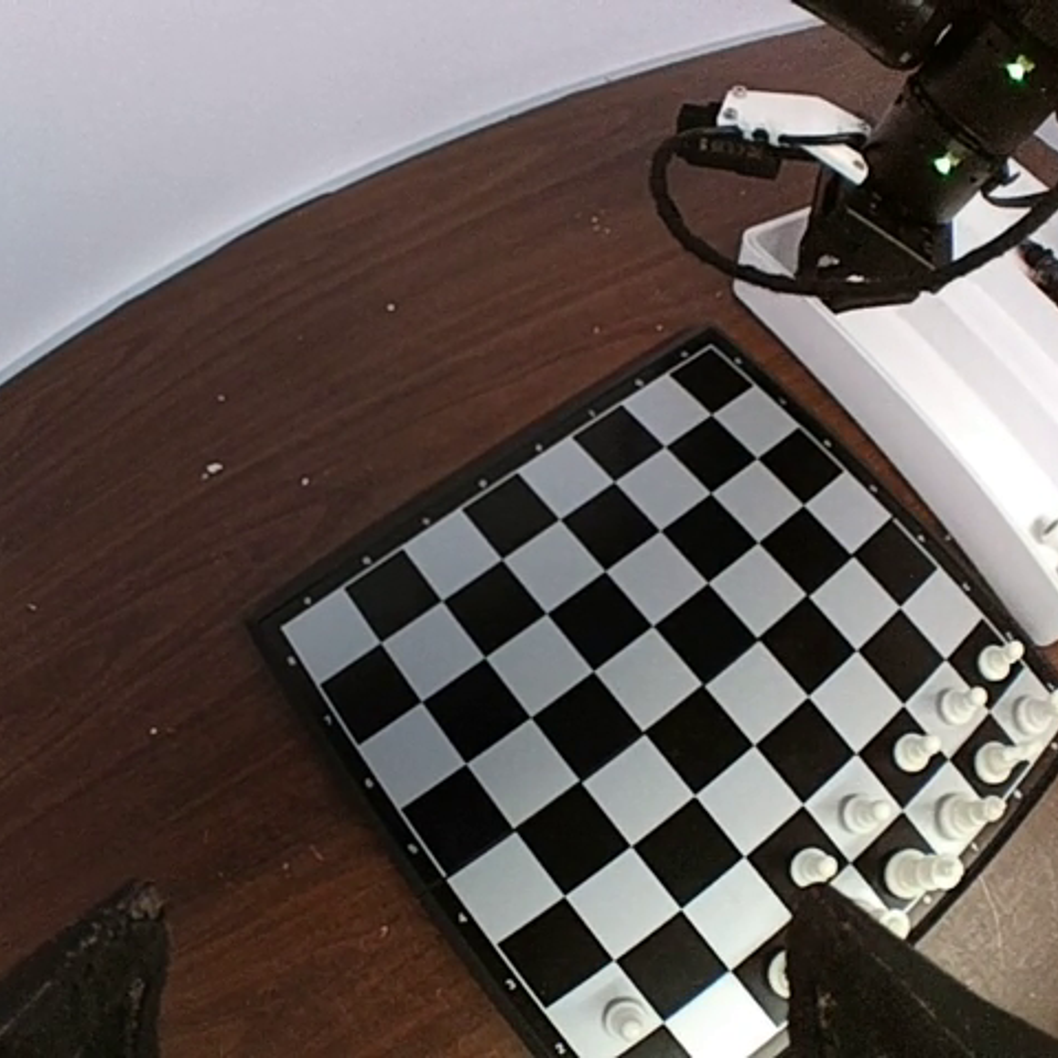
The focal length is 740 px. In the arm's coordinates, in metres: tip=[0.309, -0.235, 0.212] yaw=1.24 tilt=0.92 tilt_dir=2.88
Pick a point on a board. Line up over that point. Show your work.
Board: at (607, 677)
Spot straight below the gripper: (526, 924)
Gap right in the picture ≈ 0.035 m
Gap up in the picture ≈ 0.096 m
Picture right, in the arm's axes = (cos(yaw), sin(yaw)) = (cos(1.24), sin(1.24)) = (0.325, 0.946)
Picture up, in the arm's axes = (-sin(yaw), cos(yaw)) = (-0.946, 0.325)
Move = gap right · picture right + gap up · picture up = 0.035 · (0.325, 0.946) + 0.096 · (-0.946, 0.325) = (-0.079, 0.064) m
Target = tip + move = (0.309, -0.235) + (-0.079, 0.064) = (0.230, -0.171) m
Distance to move = √((-0.079)² + 0.064²) = 0.102 m
Lined up to begin with (within 0.02 m)? 0.102 ≥ 0.02, so no
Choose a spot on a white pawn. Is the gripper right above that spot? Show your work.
White pawn: at (997, 660)
Spot straight below the gripper: (526, 924)
Gap right in the picture ≈ 0.213 m
Gap up in the picture ≈ 0.088 m
Picture right, in the arm's axes = (cos(yaw), sin(yaw)) = (cos(1.24), sin(1.24)) = (0.325, 0.946)
Picture up, in the arm's axes = (-sin(yaw), cos(yaw)) = (-0.946, 0.325)
Move = gap right · picture right + gap up · picture up = 0.213 · (0.325, 0.946) + 0.088 · (-0.946, 0.325) = (-0.014, 0.230) m
Target = tip + move = (0.309, -0.235) + (-0.014, 0.230) = (0.295, -0.005) m
Distance to move = √((-0.014)² + 0.230²) = 0.230 m
Lined up (within 0.02 m)? 0.230 ≥ 0.02, so no
